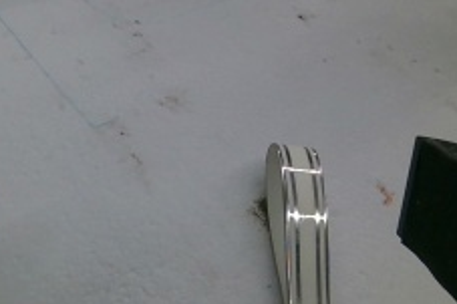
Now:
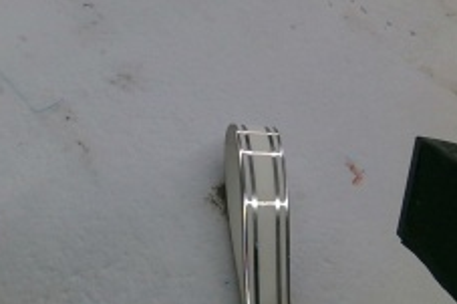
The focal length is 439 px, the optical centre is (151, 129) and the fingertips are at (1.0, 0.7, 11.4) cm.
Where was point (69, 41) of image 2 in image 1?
[121, 65]
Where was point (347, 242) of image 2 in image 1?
[380, 257]
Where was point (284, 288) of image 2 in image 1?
[324, 293]
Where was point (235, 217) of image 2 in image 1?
[277, 227]
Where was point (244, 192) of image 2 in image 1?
[287, 204]
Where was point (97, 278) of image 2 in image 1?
[152, 276]
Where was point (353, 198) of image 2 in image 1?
[383, 217]
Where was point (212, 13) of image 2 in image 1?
[250, 45]
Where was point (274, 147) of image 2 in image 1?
[313, 166]
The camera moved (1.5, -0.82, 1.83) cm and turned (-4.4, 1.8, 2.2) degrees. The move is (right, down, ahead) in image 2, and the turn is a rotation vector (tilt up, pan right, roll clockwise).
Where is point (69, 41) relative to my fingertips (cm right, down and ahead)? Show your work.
Same point in image 1: (121, 65)
Lens distortion: small
With the camera's turn undone = (121, 65) rotated by (4.4, -1.8, -2.2) degrees = (103, 31)
Shift in x = 103 - 69 = 34 px
Pixels from centre = 103 - 151 = -48 px
Depth = (focal length · move right - pixels from centre · move ahead) / shift = (439 · 1.5 - (-48) · 1.83) / 34 = (658.5 - (-87.84)) / 34 = 746.34 / 34 = 22.0 cm
Right of the camera = (x - centre x) · depth / focal length = (69 - 151) · 22.0 / 439 = -4.1 cm
Down from the camera = (y - centre y) · depth / focal length = (41 - 129) · 22.0 / 439 = -4.4 cm
Offset = (right, down, depth) - fingertips = (-4.1, -4.4, 22.0) - (1.0, 0.7, 11.4) = (-5.1, -5.1, 10.6) cm
Between the fingers? no
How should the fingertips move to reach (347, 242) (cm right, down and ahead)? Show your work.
Same point in image 1: (380, 257)
Lens distortion: small
With the camera's turn undone = (380, 257) rotated by (4.4, -1.8, -2.2) degrees = (363, 211)
Shift in y = 211 - 242 = -31 px
Pixels from centre = 211 - 129 = 82 px
Depth = (focal length · move down - pixels from centre · move ahead) / shift = (439 · (-0.82) - 82 · 1.83) / (-31) = (-359.98 - 150.06) / (-31) = -510.04 / (-31) = 16.5 cm
Right of the camera = (x - centre x) · depth / focal length = (347 - 151) · 16.5 / 439 = 7.4 cm
Down from the camera = (y - centre y) · depth / focal length = (242 - 129) · 16.5 / 439 = 4.2 cm
Offset = (right, down, depth) - fingertips = (7.4, 4.2, 16.5) - (1.0, 0.7, 11.4) = (6.4, 3.5, 5.1) cm
Between the fingers? no
